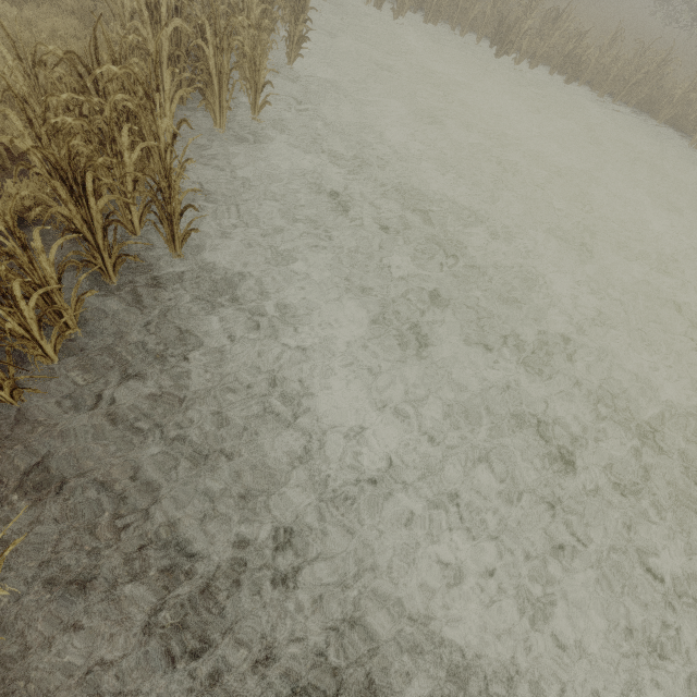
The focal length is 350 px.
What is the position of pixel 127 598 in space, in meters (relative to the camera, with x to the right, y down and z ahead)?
(-1.76, 1.99, 2.78)

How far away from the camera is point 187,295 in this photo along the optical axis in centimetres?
443

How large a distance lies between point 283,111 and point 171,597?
8598mm

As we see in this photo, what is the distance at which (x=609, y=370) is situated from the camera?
590 centimetres

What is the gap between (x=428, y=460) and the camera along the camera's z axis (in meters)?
4.12

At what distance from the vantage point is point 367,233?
612 cm

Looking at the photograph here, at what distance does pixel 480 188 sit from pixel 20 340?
8.72 m

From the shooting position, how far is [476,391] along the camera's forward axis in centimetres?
488

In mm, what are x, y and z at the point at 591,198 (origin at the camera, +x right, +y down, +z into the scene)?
(6788, -4176, 9719)

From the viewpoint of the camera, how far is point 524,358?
5500 millimetres

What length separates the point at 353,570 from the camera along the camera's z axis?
10.8 feet

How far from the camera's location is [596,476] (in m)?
4.64

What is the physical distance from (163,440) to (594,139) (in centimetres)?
1588

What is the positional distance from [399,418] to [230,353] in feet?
7.22

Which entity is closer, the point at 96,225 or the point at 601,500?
the point at 96,225

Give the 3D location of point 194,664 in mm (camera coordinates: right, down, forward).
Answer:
(-1182, 2427, 2674)

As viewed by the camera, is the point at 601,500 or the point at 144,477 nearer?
the point at 144,477

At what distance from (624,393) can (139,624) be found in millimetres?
6954

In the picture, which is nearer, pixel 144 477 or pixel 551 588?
pixel 144 477

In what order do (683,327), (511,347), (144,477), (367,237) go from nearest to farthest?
(144,477), (511,347), (367,237), (683,327)

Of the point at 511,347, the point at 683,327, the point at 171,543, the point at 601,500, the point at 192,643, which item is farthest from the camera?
the point at 683,327

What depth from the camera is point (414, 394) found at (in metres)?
4.57

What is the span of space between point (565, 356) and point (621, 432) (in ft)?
4.43
